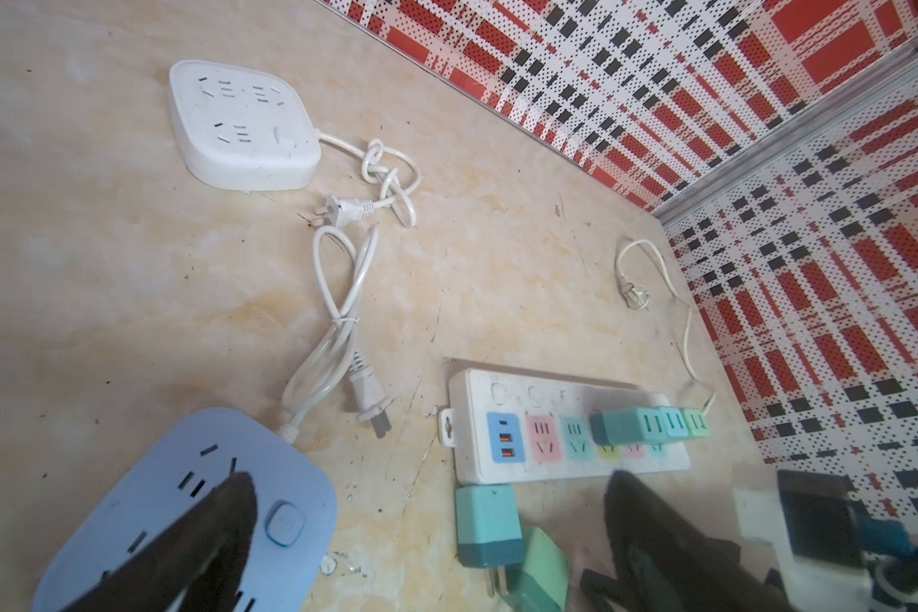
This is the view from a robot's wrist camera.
Edge to edge, how wide is the teal plug seen at (491,544)? (in mm) Just the number. 45
Straight-line distance, the teal plug seen at (491,544) to the white power strip seen at (515,424)? (in mm) Just the number. 80
Guess how far the teal plug seen at (491,544) is from the lens. (in mm) Just the number. 236
